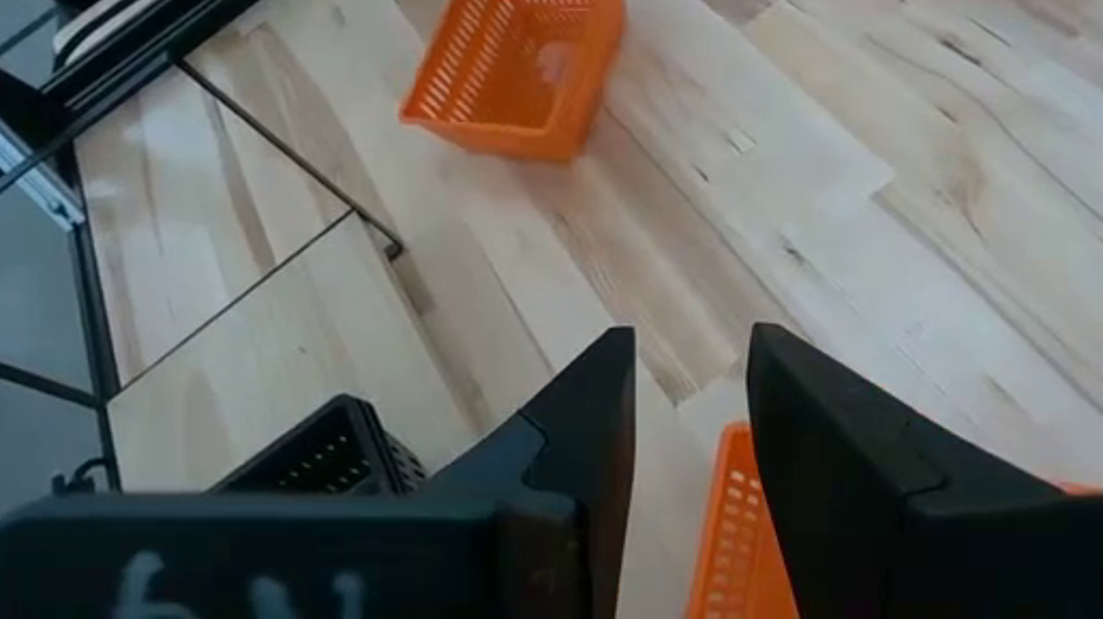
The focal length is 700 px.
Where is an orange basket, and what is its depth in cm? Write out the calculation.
Location: (523, 48)
Opposite edges: (448, 10), (607, 66)
Size in the image = sqrt((607 - 448)^2 + (66 - 10)^2) = 169 px
Physical size ≈ 11.9 cm
Depth = focal length * physical size / size in the image = 700 * 11.9 / 169 = 49.3 cm
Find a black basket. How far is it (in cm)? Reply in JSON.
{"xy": [337, 457], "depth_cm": 32.2}
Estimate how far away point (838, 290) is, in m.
0.372
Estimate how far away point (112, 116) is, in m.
0.660
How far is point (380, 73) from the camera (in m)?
0.563
